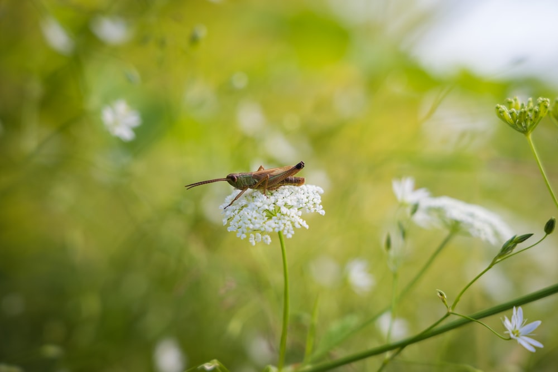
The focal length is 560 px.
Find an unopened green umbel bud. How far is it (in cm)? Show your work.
Position in the image: (523, 114)
Opposite edges: (497, 115), (548, 111)
Apparent span = √((548 - 497)² + (115 - 111)²) = 51 px
Actual span ≈ 1.3 cm
Distance = focal length · actual span / apparent span = 560 · 1.3 / 51 = 14.3 cm
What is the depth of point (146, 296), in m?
0.23
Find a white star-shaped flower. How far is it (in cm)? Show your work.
Position in the image: (522, 329)
Opposite edges: (511, 314), (534, 350)
Apparent span = √((534 - 511)² + (350 - 314)²) = 43 px
Actual span ≈ 1.1 cm
Distance = focal length · actual span / apparent span = 560 · 1.1 / 43 = 14.3 cm
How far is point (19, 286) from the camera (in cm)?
23.5
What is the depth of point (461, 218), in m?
0.17
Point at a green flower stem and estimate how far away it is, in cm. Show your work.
Position in the image: (399, 296)
Opposite edges: (309, 360), (454, 235)
Apparent span = √((454 - 309)² + (360 - 235)²) = 191 px
Actual span ≈ 5.5 cm
Distance = focal length · actual span / apparent span = 560 · 5.5 / 191 = 16.1 cm
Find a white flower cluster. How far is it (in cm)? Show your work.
Position in the image: (451, 213)
Opposite edges: (394, 191), (510, 236)
Apparent span = √((510 - 394)² + (236 - 191)²) = 124 px
Actual span ≈ 3.9 cm
Distance = focal length · actual span / apparent span = 560 · 3.9 / 124 = 17.6 cm
